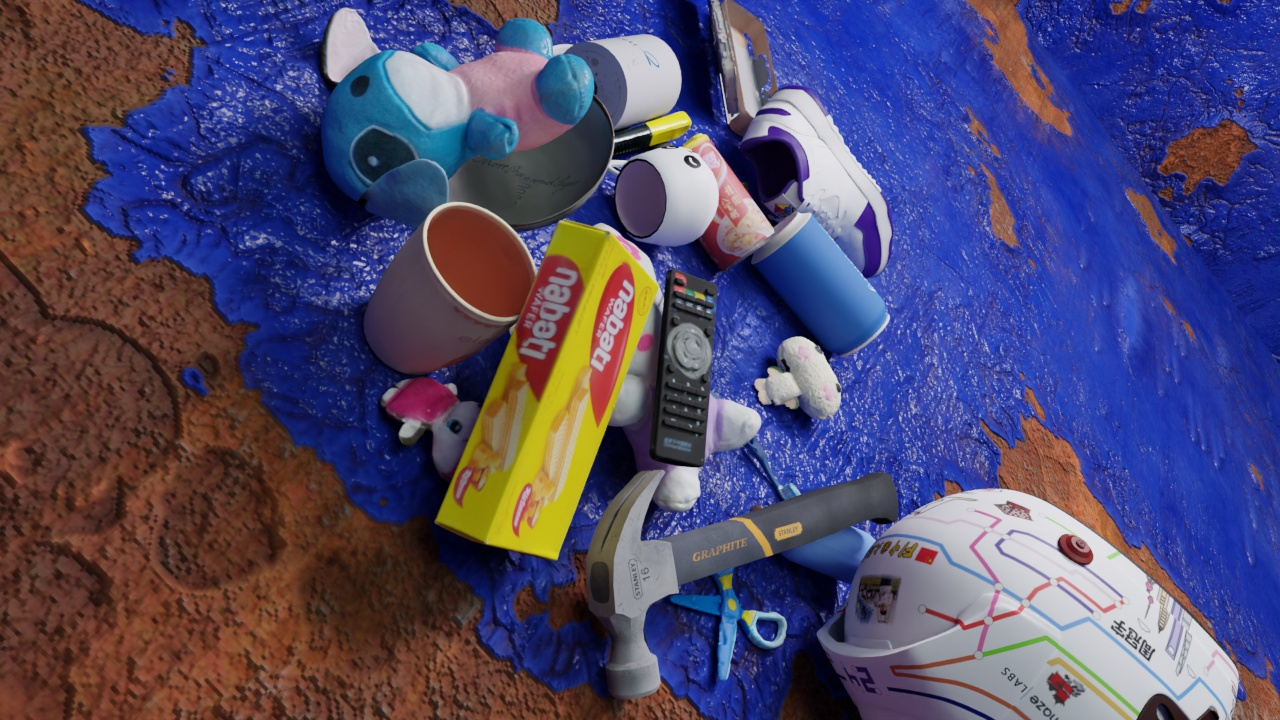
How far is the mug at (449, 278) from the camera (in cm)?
60.7
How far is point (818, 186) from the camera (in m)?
0.985
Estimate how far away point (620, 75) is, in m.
0.841
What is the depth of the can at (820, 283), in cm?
95.9
